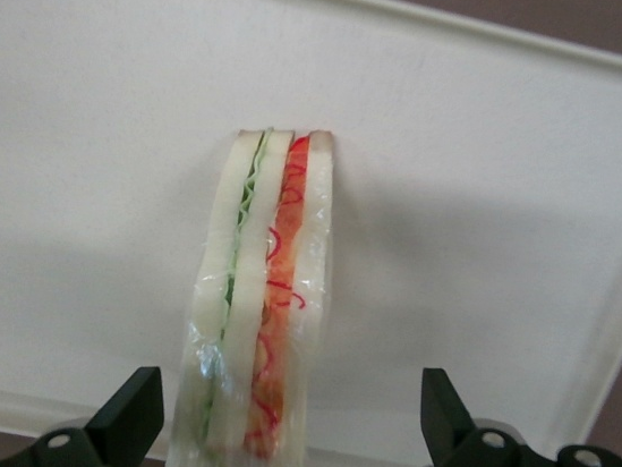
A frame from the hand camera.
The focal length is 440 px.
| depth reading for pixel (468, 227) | 22.2 cm. |
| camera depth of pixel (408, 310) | 23.7 cm. |
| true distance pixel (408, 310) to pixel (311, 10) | 15.6 cm. |
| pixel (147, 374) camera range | 14.1 cm. |
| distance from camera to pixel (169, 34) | 20.3 cm. |
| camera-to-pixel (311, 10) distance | 19.8 cm. |
